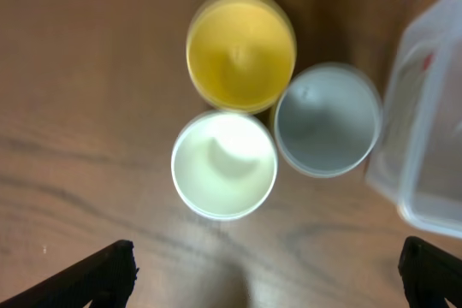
(1) How far off is the yellow cup from whoever took this picture? Roughly is fine.
Solution: It's 26 centimeters away.
(2) to reach the yellow cup do the jaws go right? Return a boolean.
Solution: false
(3) How much higher or lower than the tool line is the yellow cup, as seen by the wrist camera? Roughly is fine.
Solution: Estimate: 5 centimeters up.
